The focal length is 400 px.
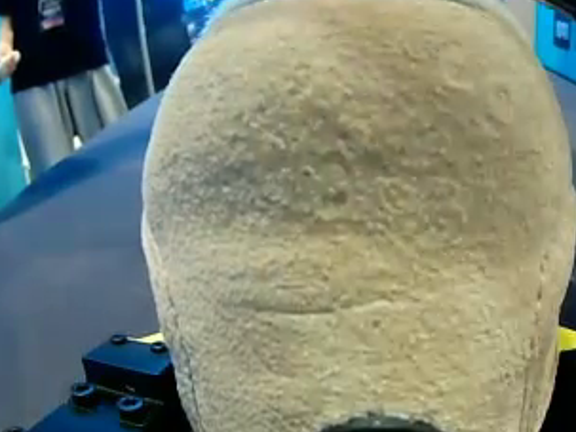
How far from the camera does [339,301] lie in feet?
0.175

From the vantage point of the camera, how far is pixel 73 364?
157mm

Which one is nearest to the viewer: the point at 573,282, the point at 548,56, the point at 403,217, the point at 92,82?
the point at 403,217

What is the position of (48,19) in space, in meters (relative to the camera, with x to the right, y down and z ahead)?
(-0.802, -0.570, 0.998)

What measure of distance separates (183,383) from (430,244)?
0.050 m

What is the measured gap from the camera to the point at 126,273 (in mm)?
213

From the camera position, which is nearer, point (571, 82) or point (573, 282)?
point (573, 282)

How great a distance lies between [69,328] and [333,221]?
182 mm

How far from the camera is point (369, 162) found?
2.02 inches

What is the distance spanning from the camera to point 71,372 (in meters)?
0.153

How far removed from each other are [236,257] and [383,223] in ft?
0.070

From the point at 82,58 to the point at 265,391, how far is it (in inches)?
55.15

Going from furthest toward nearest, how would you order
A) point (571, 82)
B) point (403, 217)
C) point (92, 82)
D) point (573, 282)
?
point (92, 82), point (571, 82), point (573, 282), point (403, 217)

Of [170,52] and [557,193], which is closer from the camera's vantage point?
[557,193]

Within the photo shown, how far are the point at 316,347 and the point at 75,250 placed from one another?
0.784 ft

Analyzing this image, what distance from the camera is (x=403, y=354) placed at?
0.051m

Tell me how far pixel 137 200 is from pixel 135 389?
234 millimetres

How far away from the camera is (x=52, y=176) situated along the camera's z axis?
37.3 centimetres

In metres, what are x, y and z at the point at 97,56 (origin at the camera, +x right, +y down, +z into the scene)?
(-0.683, -0.514, 1.195)

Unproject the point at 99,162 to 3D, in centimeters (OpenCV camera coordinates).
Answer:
(-19.9, -4.9, 38.3)

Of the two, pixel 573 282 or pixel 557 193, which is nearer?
pixel 557 193

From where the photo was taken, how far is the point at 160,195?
63 mm

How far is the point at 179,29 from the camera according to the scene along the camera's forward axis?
2.012m
